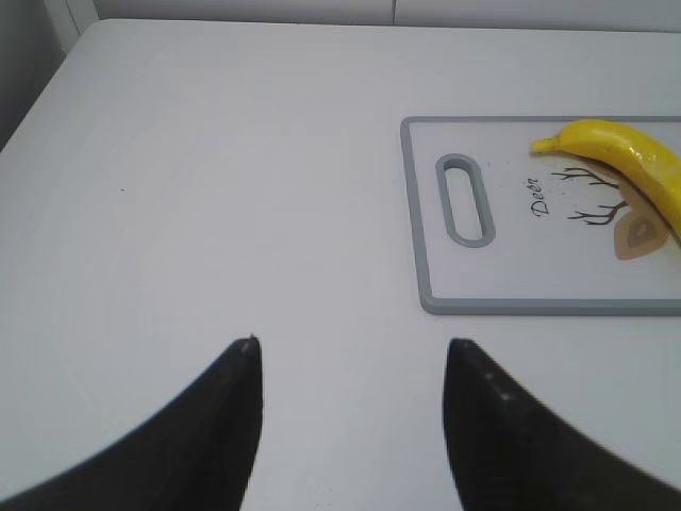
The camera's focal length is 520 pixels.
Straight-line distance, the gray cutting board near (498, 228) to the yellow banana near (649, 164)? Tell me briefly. Around 141 mm.
